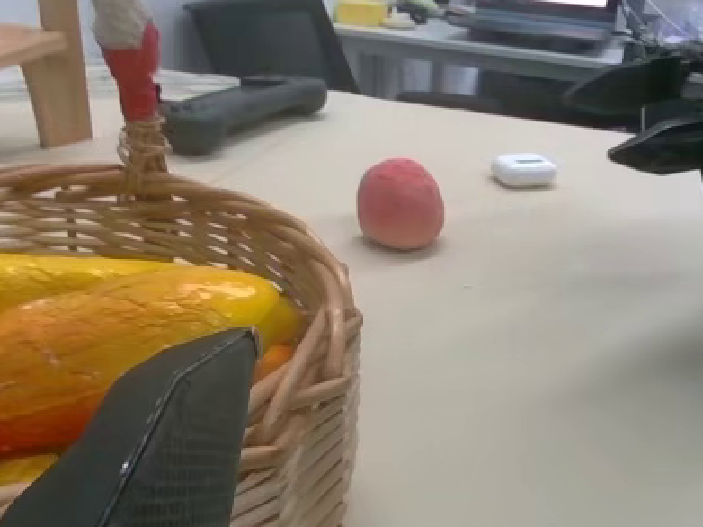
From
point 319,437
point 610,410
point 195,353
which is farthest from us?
point 610,410

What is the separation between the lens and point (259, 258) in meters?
0.283

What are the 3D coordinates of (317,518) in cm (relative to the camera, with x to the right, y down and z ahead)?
(-0.9, 6.7, 18.6)

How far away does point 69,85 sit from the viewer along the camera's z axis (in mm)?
657

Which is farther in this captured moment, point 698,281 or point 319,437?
point 698,281

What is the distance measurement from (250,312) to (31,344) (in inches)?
2.46

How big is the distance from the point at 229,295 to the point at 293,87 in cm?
59.7

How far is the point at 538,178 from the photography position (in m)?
0.627

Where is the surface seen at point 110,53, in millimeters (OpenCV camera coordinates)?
(-77, -68, 241)

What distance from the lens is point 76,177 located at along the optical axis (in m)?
0.291

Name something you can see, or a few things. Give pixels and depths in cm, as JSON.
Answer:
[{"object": "small white case", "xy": [525, 171], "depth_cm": 62.3}]

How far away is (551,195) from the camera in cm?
61.6

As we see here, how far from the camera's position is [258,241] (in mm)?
281

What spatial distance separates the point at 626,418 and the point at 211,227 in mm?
209

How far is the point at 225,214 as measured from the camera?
0.949 feet

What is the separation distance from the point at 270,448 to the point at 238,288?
0.286ft

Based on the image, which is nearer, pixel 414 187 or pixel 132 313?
pixel 132 313

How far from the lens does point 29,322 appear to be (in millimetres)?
215
